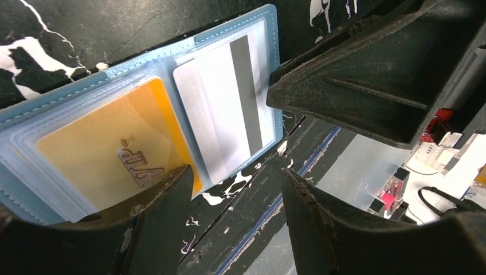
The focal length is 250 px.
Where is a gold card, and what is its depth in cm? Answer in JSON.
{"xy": [120, 146], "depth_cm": 12.3}
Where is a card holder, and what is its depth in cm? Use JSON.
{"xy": [169, 111], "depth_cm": 13.2}
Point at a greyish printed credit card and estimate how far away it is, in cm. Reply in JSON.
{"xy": [220, 79], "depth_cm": 14.3}
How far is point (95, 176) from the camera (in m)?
0.122
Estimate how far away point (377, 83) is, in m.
0.124
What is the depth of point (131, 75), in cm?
11.2
